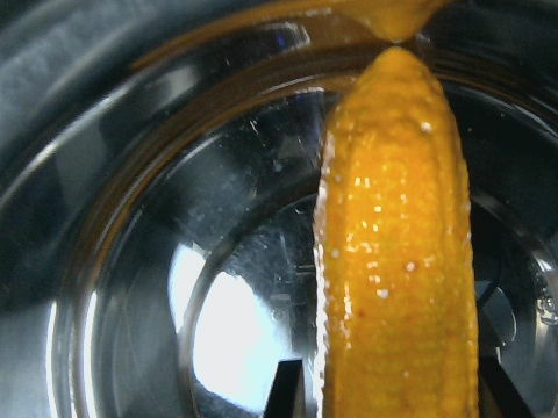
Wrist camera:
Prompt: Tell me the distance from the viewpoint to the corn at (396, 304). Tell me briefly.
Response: The camera is 13.5 centimeters from the corn.

